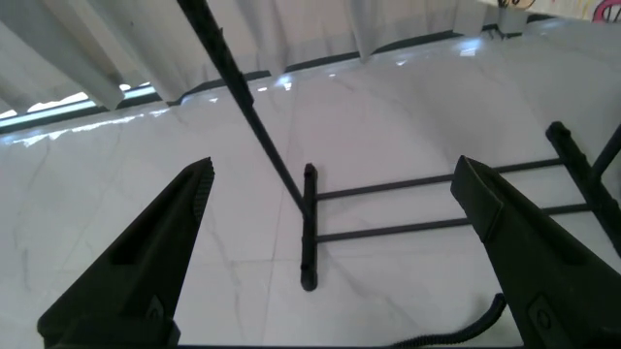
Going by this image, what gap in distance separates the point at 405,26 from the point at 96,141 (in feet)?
4.998

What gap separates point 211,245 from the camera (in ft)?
3.197

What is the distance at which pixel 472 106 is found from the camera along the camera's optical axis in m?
1.025

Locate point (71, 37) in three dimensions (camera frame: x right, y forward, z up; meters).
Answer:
(-1.036, 1.355, 0.602)

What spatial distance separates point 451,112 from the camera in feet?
3.378

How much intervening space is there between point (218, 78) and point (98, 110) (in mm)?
728

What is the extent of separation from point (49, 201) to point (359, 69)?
1.455 metres

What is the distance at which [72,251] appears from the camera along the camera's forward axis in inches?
44.40

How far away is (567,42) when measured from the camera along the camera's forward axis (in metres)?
1.079

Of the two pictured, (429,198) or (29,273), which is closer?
(429,198)

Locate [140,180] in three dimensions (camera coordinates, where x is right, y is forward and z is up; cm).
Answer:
(-68.2, 126.7, -2.4)

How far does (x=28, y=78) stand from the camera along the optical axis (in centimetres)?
159.4

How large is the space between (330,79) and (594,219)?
38.22 inches

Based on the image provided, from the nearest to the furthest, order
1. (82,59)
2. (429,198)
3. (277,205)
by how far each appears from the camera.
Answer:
(429,198) < (277,205) < (82,59)

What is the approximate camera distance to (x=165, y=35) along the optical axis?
4.339 feet

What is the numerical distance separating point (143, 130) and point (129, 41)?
1.308ft

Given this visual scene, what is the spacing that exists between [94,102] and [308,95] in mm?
1073

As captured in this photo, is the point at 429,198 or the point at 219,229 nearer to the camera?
the point at 429,198

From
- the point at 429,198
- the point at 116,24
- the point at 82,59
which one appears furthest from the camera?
the point at 82,59

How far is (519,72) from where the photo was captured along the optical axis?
105.9 centimetres

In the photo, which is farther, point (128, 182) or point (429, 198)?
point (128, 182)

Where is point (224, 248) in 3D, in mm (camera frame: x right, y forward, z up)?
(-254, 952, -224)

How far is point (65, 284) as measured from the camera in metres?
1.041
